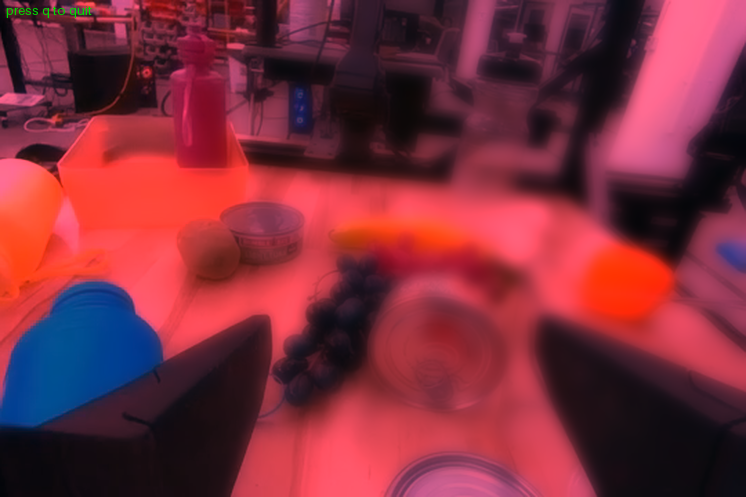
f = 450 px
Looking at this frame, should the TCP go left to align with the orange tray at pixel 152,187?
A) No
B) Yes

B) Yes

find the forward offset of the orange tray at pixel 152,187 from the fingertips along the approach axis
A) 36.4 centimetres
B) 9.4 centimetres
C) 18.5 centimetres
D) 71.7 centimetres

A) 36.4 centimetres

